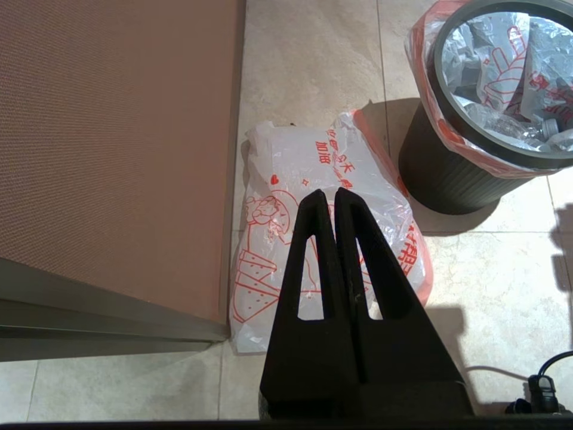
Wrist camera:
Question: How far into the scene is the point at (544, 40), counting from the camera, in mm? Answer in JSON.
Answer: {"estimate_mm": 542}

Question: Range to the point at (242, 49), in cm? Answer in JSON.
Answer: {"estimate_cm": 86.0}

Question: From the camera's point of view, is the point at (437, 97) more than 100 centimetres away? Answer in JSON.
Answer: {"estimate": false}

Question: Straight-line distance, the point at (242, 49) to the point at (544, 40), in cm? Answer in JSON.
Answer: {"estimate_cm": 57.3}

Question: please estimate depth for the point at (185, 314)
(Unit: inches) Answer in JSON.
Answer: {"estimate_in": 16.6}

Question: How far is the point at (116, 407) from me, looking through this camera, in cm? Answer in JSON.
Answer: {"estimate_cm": 64.0}

